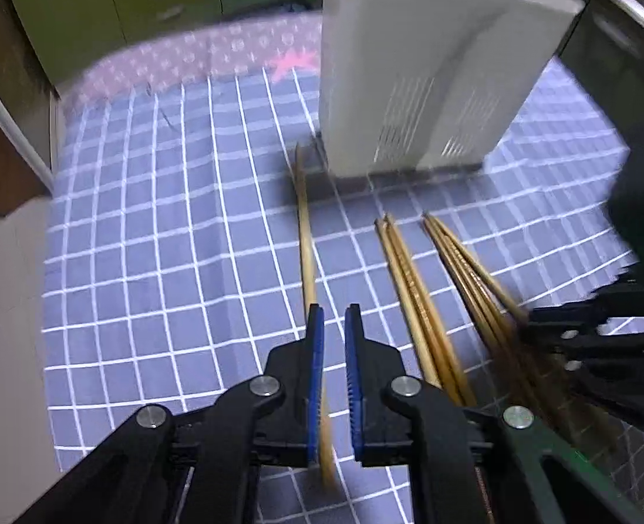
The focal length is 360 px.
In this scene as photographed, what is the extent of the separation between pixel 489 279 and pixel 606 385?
0.12m

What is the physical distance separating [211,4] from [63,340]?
5.468 feet

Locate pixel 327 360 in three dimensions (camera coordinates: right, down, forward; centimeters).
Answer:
(0.3, 5.9, 20.8)

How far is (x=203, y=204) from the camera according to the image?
0.800ft

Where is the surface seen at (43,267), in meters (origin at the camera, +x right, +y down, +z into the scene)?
(-0.213, 0.010, 0.216)

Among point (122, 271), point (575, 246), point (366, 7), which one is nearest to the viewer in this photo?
point (366, 7)

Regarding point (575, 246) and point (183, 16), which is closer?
point (575, 246)

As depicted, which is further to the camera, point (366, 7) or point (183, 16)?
point (183, 16)

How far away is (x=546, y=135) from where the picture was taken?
295 mm

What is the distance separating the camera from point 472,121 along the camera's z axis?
216 millimetres

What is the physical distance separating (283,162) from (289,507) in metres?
0.23

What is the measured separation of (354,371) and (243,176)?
197mm

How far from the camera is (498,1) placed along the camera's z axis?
0.12 meters

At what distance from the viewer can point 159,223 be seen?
0.24 meters

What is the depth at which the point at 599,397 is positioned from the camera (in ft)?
0.39

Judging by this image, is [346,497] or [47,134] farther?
[47,134]

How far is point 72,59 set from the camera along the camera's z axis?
112.1 centimetres

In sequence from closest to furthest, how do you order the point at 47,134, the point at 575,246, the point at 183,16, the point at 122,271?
the point at 122,271 < the point at 575,246 < the point at 47,134 < the point at 183,16

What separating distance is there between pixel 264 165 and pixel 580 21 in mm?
798

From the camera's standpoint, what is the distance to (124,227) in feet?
0.77

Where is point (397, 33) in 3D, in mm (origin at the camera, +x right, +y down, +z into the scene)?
(35, -107, 143)

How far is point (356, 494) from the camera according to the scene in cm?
17.7

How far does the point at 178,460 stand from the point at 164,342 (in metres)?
0.15
